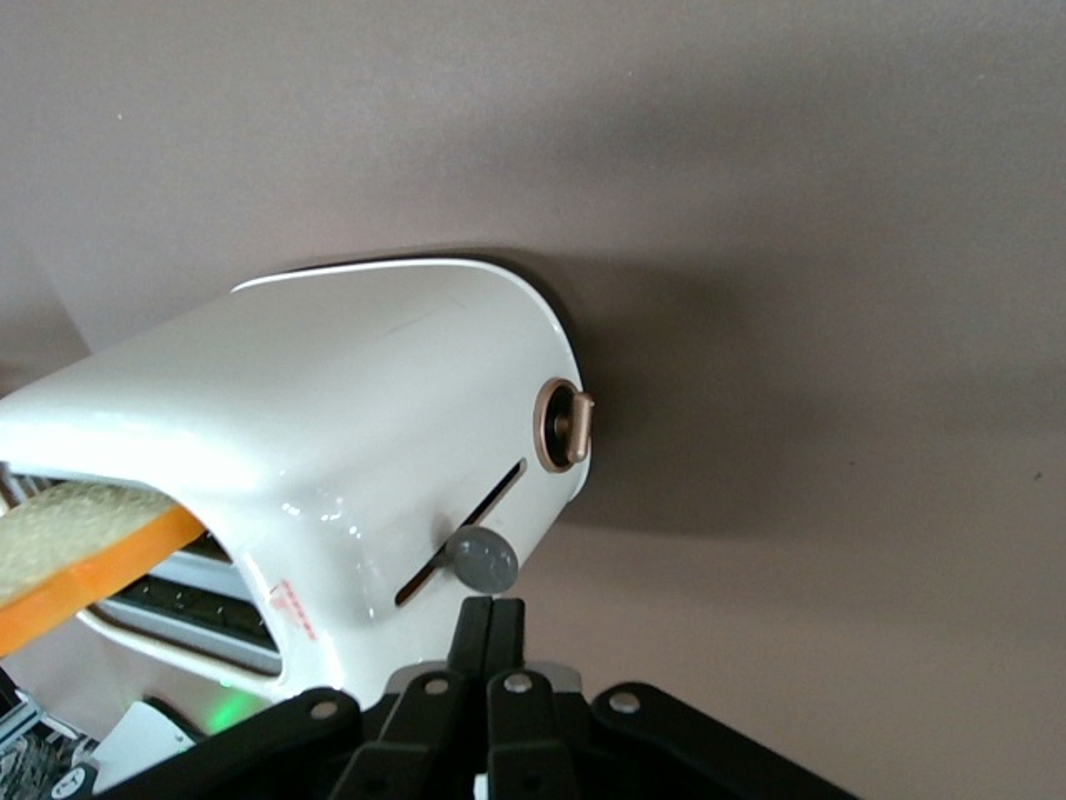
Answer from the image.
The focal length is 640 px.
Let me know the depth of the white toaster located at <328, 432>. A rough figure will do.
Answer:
0.19 metres.
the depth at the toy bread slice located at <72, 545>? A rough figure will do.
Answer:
0.20 metres.
